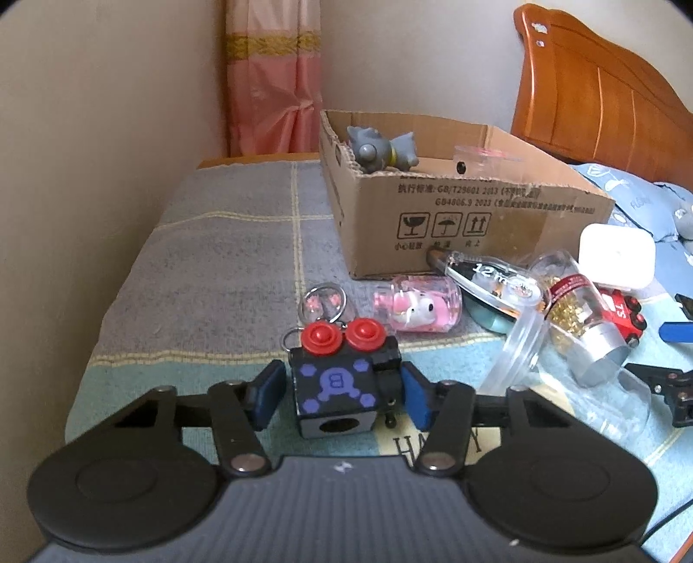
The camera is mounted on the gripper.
the pink Hello Kitty bottle z-depth: 17 cm
the grey toy located at (376, 153) z-depth: 29 cm
the black cube toy located at (345, 374) z-depth: 13 cm
